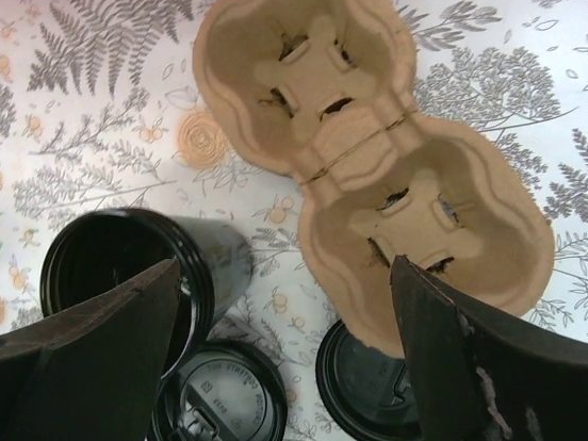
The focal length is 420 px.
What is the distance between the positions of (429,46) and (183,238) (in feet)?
0.62

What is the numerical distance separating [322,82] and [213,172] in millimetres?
104

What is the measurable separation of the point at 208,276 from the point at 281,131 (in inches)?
3.75

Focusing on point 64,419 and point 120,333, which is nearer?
point 64,419

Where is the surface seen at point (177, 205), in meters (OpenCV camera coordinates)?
(-0.087, -0.012, 0.310)

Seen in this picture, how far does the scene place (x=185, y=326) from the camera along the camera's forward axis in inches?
7.80

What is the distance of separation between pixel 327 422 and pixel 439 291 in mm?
221

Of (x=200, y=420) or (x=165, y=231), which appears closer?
(x=165, y=231)

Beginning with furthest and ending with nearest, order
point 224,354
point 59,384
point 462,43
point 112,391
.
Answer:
point 224,354 > point 462,43 > point 112,391 > point 59,384

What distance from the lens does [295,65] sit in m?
0.25

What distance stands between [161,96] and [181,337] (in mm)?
188

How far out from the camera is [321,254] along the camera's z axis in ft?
0.70

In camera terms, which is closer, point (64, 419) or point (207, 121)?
point (64, 419)

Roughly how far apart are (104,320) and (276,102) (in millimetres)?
187

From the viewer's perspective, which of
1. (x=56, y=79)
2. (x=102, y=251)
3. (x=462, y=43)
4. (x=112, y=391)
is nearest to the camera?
(x=112, y=391)

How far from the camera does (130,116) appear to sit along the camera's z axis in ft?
1.03

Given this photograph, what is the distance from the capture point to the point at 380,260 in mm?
243

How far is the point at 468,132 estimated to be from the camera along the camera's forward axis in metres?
0.19

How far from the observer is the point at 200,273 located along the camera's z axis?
0.637 ft

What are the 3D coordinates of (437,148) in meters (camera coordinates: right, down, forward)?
(0.070, -0.035, 0.205)

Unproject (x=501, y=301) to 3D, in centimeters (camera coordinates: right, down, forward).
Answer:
(9.6, 3.8, 19.4)

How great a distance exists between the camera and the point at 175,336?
19.8 cm

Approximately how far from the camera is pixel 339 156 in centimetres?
20.6
